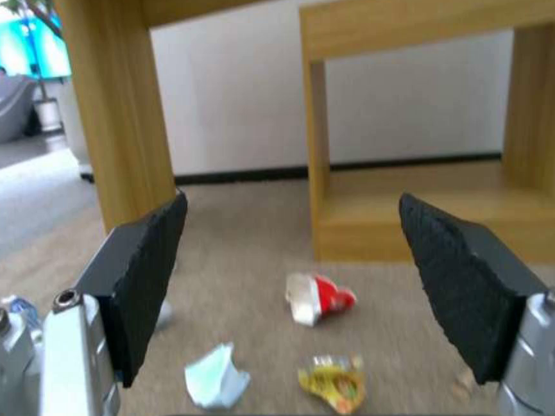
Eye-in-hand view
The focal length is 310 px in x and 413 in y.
1. Which one is more in the foreground, the spot at (398, 59) or the cup seen at (318, 298)? Reply in plain English.
The cup seen at (318, 298) is closest.
2. If you stretched a string from the spot at (545, 170) straight to the cup seen at (318, 298), how long would it be? Reply in plain English.
About 61.2 cm.
3. Find how much deeper the spot at (195, 222) is than the spot at (281, 241) in this image. Reply in plain English.
21.9 cm, approximately.
4. What distance separates the spot at (545, 170) from the camera? Reply in plain English.
Estimated at 74.8 cm.
